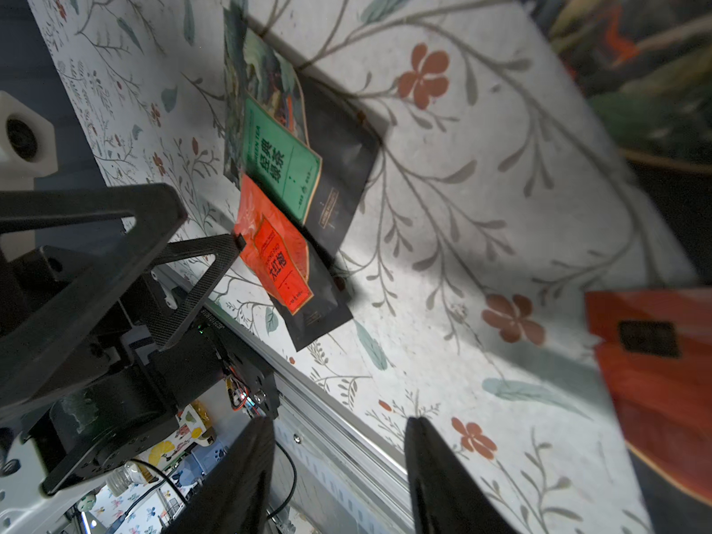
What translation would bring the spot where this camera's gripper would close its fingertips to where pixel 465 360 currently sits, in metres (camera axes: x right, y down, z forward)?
(0.046, -0.015, 0.022)

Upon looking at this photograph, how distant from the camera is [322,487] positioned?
0.978 feet

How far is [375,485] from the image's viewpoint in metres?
0.223

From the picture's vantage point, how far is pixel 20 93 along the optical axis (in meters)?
0.347

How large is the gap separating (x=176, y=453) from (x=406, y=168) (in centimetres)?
72.7

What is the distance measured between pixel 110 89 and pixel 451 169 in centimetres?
31.5

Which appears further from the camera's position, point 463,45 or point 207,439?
point 207,439

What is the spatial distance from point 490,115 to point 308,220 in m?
0.085

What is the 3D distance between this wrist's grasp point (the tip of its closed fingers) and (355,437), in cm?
12.8

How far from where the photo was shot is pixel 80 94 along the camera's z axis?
1.028 feet

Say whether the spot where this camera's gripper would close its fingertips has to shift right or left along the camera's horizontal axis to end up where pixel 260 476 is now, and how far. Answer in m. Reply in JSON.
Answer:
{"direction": "left", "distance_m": 0.019}

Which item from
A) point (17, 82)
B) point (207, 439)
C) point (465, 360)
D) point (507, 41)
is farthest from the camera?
point (207, 439)

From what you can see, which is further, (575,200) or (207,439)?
(207,439)

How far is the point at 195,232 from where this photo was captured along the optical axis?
0.251 metres

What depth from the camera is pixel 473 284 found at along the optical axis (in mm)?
103

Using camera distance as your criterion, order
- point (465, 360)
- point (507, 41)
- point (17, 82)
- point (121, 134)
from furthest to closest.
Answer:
point (17, 82) → point (121, 134) → point (465, 360) → point (507, 41)

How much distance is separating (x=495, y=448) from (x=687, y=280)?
9.0cm

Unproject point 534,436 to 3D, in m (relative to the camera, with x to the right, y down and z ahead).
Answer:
(0.064, 0.057, 0.112)

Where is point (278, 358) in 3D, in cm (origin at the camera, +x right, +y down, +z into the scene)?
(-6.5, 7.0, 24.6)

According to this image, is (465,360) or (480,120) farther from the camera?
(465,360)

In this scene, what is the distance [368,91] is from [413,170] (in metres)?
0.028

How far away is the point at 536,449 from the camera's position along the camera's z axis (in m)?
0.114

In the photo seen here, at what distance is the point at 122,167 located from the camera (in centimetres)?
31.8

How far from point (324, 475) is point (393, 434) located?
0.481 feet

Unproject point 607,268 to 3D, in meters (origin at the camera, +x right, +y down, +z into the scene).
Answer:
(0.062, 0.000, 0.077)

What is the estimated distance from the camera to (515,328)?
0.100 m

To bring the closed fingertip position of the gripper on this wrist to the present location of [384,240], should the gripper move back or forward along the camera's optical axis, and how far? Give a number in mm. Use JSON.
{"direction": "forward", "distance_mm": 24}
